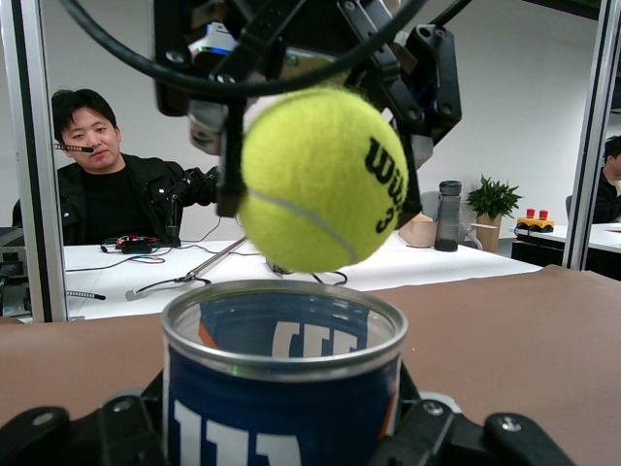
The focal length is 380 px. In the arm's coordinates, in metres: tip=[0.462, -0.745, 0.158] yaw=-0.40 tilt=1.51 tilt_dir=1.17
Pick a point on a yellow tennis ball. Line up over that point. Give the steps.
Yellow tennis ball: pixel (320, 179)
Spot straight below the gripper: (289, 379)
Offset right in the image ~ 0.009 m
Offset up in the image ~ -0.020 m (measured parallel to the ground, though from here the point appears above the landing spot)
Image right, in the arm's axes = (cos(yaw), sin(yaw)) = (cos(-0.40), sin(-0.40)) = (0.921, -0.389)
Image up, in the arm's axes = (-sin(yaw), cos(yaw)) = (0.389, 0.921)
Move = offset right * image right + offset up * image up = 0.009 * (0.921, -0.389) + (-0.020) * (0.389, 0.921) = (0.001, -0.022) m
New position = tip + move = (0.462, -0.745) + (0.001, -0.022) = (0.463, -0.767) m
Distance to move = sqrt(0.001**2 + (-0.022)**2) = 0.022 m
Already lined up (within 0.02 m)? 0.022 >= 0.02, so no
